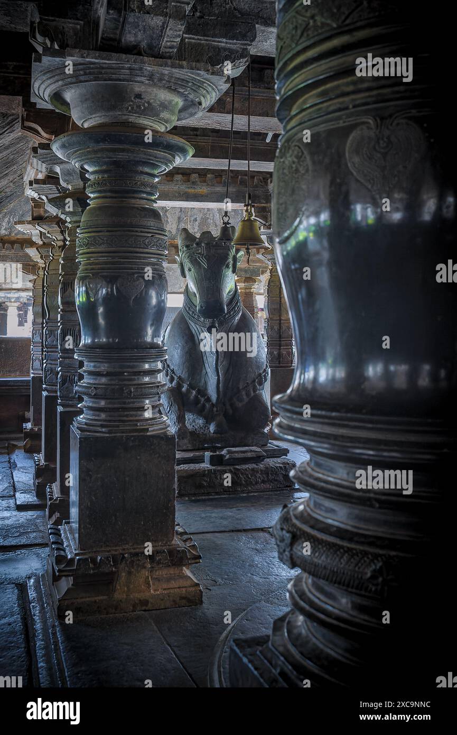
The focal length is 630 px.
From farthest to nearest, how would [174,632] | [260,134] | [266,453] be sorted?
[260,134] → [266,453] → [174,632]

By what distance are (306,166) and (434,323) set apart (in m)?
0.35

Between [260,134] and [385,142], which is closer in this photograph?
[385,142]

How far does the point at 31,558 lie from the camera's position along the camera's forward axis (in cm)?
414

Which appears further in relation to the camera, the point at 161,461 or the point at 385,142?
the point at 161,461

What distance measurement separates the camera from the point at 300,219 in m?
1.10

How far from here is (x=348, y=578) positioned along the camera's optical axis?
3.47 feet

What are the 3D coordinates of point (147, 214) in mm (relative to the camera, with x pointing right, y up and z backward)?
(-428, 805, -3332)

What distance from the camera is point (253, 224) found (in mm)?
6031

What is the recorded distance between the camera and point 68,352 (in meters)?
5.02

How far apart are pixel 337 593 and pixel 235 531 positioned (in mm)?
3523

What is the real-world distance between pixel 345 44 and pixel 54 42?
2316mm

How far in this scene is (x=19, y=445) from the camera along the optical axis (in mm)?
9289

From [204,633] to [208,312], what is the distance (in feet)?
11.6

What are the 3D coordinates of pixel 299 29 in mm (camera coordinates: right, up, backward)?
(126, 598, -1123)

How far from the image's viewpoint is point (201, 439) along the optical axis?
620 centimetres

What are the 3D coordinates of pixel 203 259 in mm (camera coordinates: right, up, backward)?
(-236, 1001, -5895)

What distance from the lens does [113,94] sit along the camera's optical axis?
3107 millimetres

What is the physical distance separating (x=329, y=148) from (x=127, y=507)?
2.56m

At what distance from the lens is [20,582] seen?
3.62 m

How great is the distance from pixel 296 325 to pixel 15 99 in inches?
186
